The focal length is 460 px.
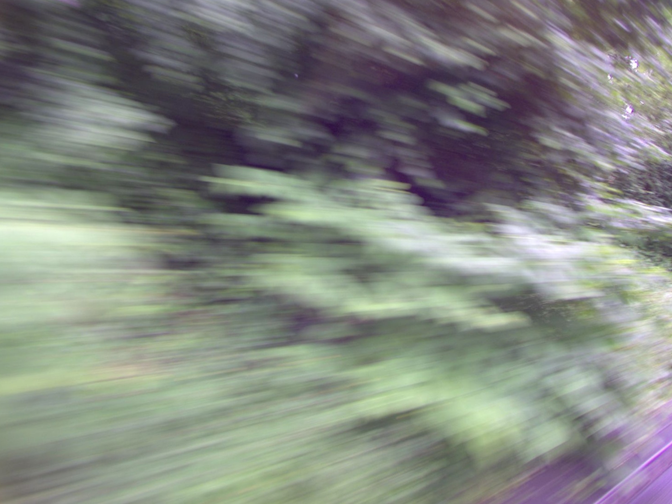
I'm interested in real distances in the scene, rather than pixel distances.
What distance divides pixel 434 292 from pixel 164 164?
2.95 meters

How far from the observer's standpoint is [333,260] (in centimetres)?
319

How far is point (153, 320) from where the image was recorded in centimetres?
373

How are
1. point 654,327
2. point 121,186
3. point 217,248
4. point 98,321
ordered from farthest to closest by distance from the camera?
point 654,327
point 217,248
point 121,186
point 98,321

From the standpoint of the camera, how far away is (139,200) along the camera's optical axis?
4.34 m

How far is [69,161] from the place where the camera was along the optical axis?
359 centimetres

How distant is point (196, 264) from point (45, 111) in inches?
71.1

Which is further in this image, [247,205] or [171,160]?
[247,205]

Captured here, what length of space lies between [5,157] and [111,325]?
1.35 metres

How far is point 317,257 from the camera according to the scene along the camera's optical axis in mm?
3138

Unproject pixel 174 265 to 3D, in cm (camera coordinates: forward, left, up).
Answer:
(453, 155, -12)

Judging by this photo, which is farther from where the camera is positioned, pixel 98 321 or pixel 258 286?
pixel 258 286

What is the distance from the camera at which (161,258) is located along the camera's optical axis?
13.7 feet

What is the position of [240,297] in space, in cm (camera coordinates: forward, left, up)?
(439, 89, -41)

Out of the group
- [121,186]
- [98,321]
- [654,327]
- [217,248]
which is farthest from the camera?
[654,327]

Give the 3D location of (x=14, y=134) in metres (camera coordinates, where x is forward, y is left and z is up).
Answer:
(3.70, 2.45, 0.86)

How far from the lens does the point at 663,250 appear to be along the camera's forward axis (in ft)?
41.9

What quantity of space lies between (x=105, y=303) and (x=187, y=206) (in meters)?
1.19

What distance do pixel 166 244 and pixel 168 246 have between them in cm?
7

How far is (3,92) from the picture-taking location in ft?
11.8

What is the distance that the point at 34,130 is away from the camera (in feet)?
12.0

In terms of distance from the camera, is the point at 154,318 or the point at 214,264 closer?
the point at 154,318

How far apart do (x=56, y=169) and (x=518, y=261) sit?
130 inches
